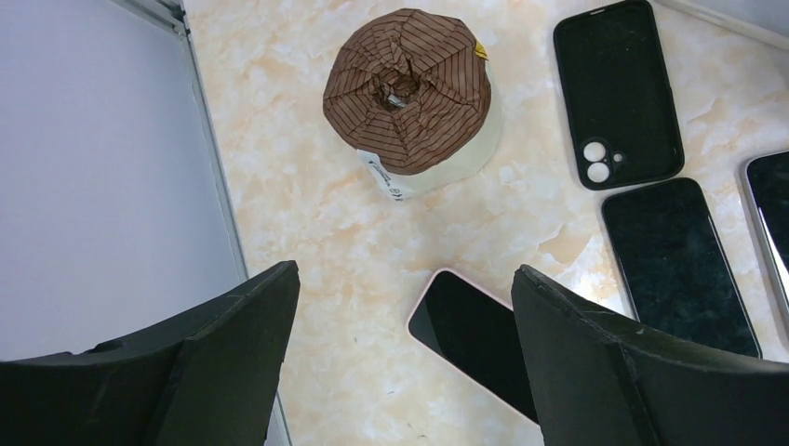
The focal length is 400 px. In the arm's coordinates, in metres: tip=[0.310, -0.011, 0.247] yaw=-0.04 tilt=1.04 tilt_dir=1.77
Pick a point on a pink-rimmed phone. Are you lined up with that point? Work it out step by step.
Pink-rimmed phone: pixel (474, 339)
Where the gripper would land, going straight down: (496, 273)
Error right in the image ≈ -0.019 m
Error up in the image ≈ -0.057 m
Image right, in the arm's axes = (cos(yaw), sin(yaw)) = (cos(-0.04), sin(-0.04)) = (0.999, -0.040)
Image up, in the arm's axes = (-sin(yaw), cos(yaw)) = (0.040, 0.999)
Move = error right × image right + error up × image up = -0.019 × (0.999, -0.040) + (-0.057) × (0.040, 0.999) = (-0.021, -0.056) m
New position = tip + move = (0.310, -0.011) + (-0.021, -0.056) = (0.289, -0.067) m
Distance to move = √((-0.021)² + (-0.056)²) = 0.060 m
Lined up (within 0.02 m)? 0.060 ≥ 0.02, so no
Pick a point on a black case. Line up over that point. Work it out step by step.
Black case: pixel (617, 93)
Where the gripper would land, going straight down: (496, 273)
Error right in the image ≈ 0.105 m
Error up in the image ≈ 0.148 m
Image right, in the arm's axes = (cos(yaw), sin(yaw)) = (cos(-0.04), sin(-0.04)) = (0.999, -0.040)
Image up, in the arm's axes = (-sin(yaw), cos(yaw)) = (0.040, 0.999)
Move = error right × image right + error up × image up = 0.105 × (0.999, -0.040) + 0.148 × (0.040, 0.999) = (0.111, 0.144) m
New position = tip + move = (0.310, -0.011) + (0.111, 0.144) = (0.421, 0.133) m
Distance to move = √(0.111² + 0.144²) = 0.182 m
Already lined up (within 0.02 m)? 0.182 ≥ 0.02, so no
